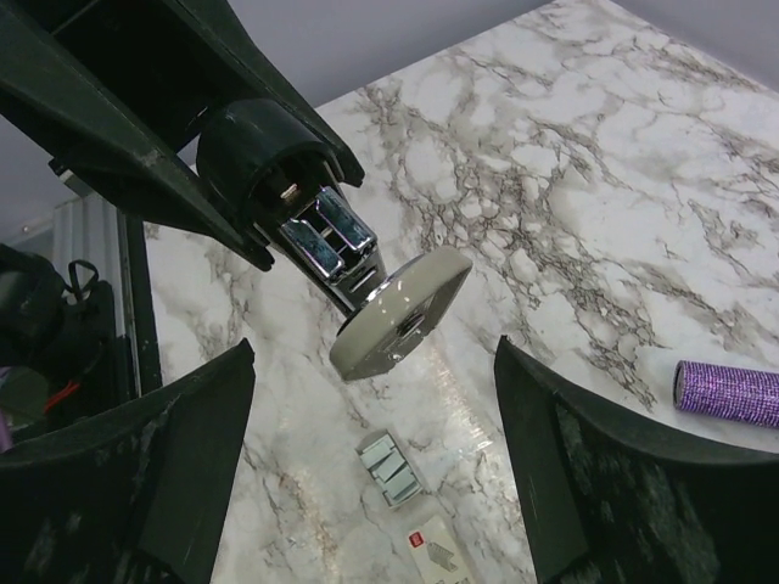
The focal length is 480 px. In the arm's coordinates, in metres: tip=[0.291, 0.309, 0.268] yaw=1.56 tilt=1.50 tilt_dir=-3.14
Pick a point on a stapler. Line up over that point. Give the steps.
Stapler: at (399, 312)
Going straight down, the gripper lands at: (373, 357)
Error right in the picture ≈ 0.017 m
Error up in the picture ≈ -0.019 m (as if seen from straight overhead; perspective puts the point's pixel above the landing spot)
Picture right, in the arm's axes = (cos(yaw), sin(yaw)) = (cos(1.56), sin(1.56)) = (0.011, 1.000)
Picture up, in the arm's axes = (-sin(yaw), cos(yaw)) = (-1.000, 0.011)
Move = error right · picture right + error up · picture up = 0.017 · (0.011, 1.000) + (-0.019) · (-1.000, 0.011) = (0.019, 0.017) m
Goal = tip + move = (0.291, 0.309) + (0.019, 0.017) = (0.310, 0.326) m
Distance to move = √(0.019² + 0.017²) = 0.025 m
Already lined up (within 0.02 m)? 0.025 ≥ 0.02, so no
